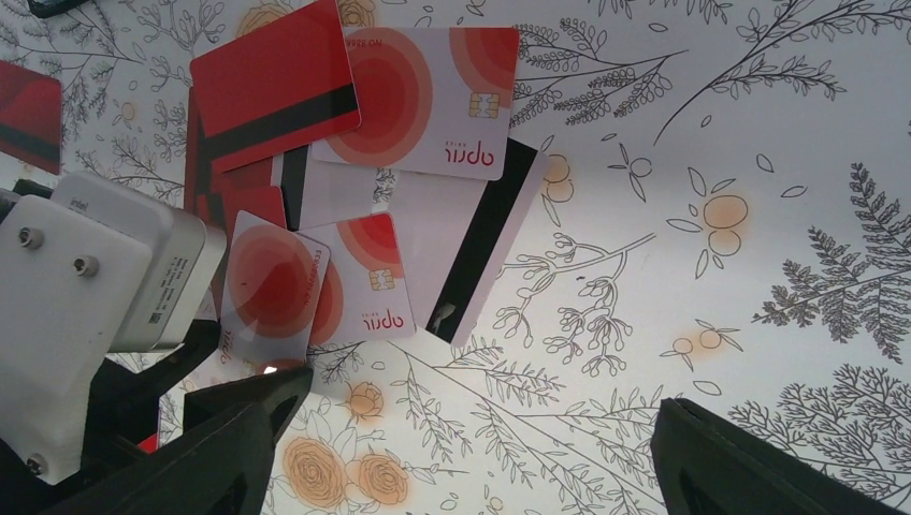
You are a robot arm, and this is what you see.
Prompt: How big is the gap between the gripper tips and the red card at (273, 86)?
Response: The Euclidean distance from the gripper fingertips to the red card at (273, 86) is 7 in.

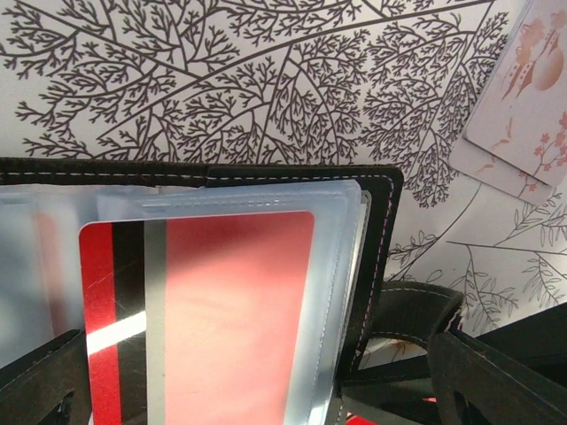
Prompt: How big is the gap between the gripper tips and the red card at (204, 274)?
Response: The Euclidean distance from the gripper fingertips to the red card at (204, 274) is 1 in.

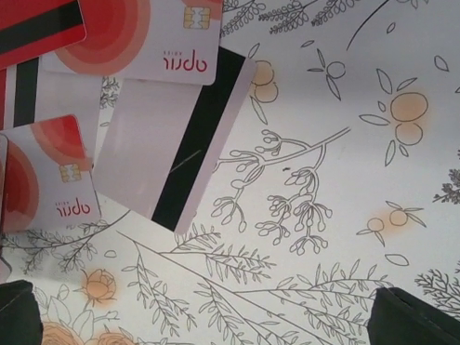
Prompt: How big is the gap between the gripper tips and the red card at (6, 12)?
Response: The Euclidean distance from the gripper fingertips to the red card at (6, 12) is 7 in.

